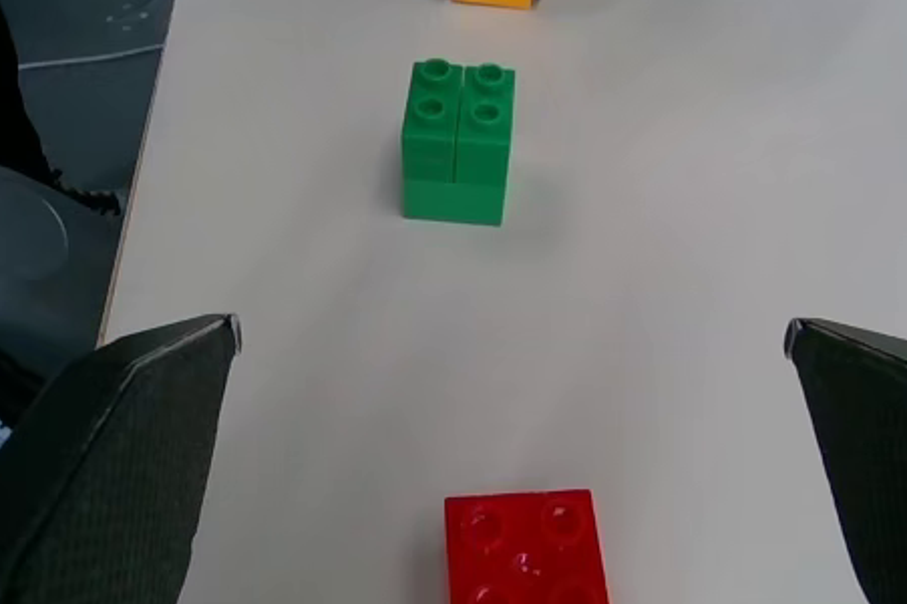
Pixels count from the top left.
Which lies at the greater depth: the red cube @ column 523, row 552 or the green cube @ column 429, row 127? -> The green cube sits farther back.
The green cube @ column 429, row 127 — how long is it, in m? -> Estimated 0.035 m.
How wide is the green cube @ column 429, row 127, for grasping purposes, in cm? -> I'd put it at 1.4 cm.
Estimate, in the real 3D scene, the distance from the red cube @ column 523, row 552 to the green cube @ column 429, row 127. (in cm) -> About 11.5 cm.
